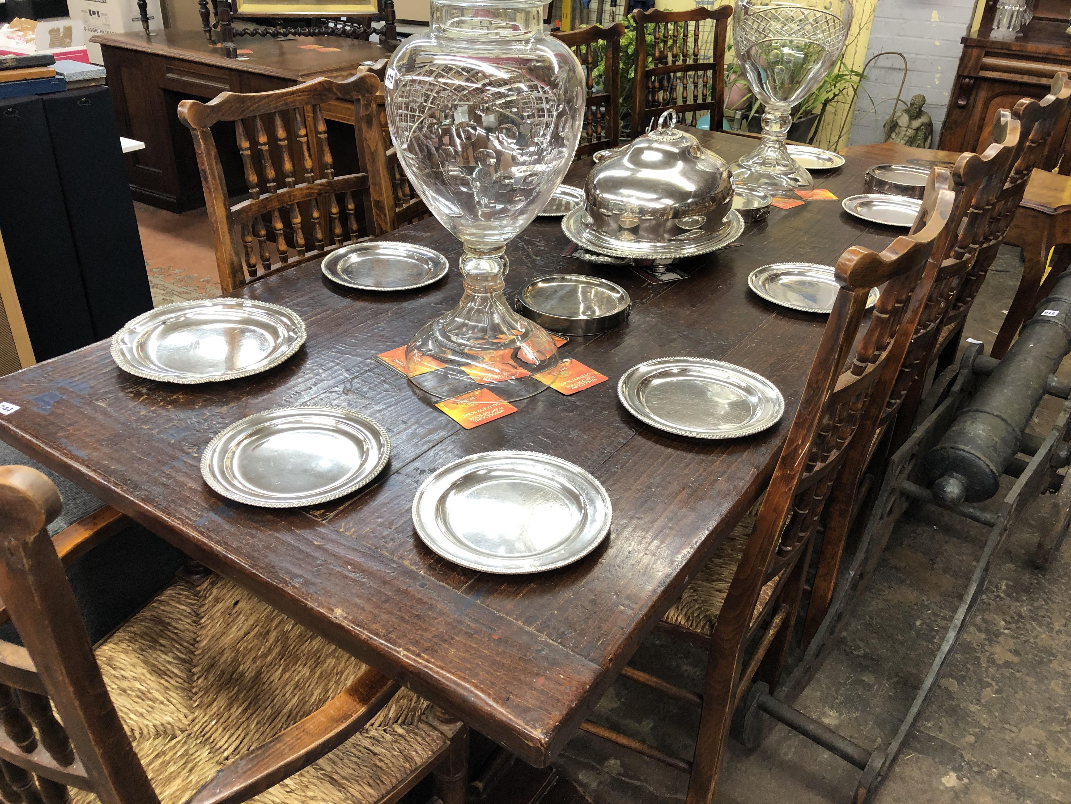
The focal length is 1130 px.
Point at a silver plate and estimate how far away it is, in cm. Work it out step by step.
Location: (511, 513)
Edges: (412, 510), (610, 513)
Size in the image = sqrt((610 - 412)^2 + (513 - 510)^2) = 198 px
Real size ≈ 27.4 cm
Depth = focal length * real size / size in the image = 1130 * 27.4 / 198 = 156.4 cm
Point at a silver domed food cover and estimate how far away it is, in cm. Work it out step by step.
Location: (657, 198)
Edges: (562, 220), (731, 183)
Size in the image = sqrt((731 - 562)^2 + (220 - 183)^2) = 173 px
Real size ≈ 31.7 cm
Depth = focal length * real size / size in the image = 1130 * 31.7 / 173 = 207.1 cm
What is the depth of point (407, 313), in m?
1.96
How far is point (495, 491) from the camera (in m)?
1.59
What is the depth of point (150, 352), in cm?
180.0
